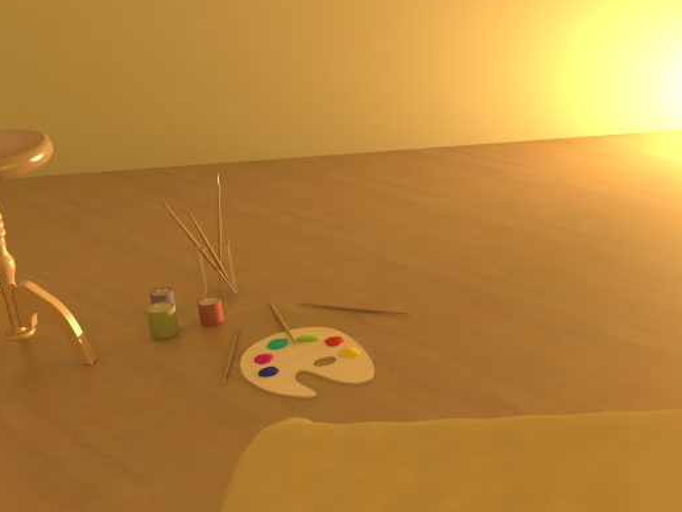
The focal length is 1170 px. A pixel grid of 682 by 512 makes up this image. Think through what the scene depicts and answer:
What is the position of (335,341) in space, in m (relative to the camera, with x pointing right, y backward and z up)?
(-0.01, -2.81, -0.21)

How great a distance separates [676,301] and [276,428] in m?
1.54

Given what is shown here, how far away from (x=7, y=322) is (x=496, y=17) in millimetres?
2114

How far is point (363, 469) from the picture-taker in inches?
57.4

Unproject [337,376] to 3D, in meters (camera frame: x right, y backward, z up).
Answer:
(-0.01, -2.65, -0.27)

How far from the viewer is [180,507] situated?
222 centimetres

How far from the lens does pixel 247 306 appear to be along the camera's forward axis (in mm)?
3108

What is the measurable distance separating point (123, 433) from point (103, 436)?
0.04 metres

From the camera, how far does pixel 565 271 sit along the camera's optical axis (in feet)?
10.1

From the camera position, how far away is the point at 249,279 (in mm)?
3294

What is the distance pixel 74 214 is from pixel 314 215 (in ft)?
2.89

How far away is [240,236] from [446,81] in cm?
108

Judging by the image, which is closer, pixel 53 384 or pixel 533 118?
pixel 53 384

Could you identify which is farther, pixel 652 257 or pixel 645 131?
pixel 645 131

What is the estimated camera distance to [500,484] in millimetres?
1393

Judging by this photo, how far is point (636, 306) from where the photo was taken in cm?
283

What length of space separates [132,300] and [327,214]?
777mm

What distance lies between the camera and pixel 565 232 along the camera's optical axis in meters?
3.36

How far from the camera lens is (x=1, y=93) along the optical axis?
4.46m

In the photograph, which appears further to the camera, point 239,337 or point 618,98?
point 618,98

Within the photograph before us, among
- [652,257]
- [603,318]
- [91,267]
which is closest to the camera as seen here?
[603,318]

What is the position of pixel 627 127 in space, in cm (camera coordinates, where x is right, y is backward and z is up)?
(104, -422, 46)

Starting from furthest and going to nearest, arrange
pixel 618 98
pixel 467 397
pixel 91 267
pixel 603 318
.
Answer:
pixel 618 98, pixel 91 267, pixel 603 318, pixel 467 397
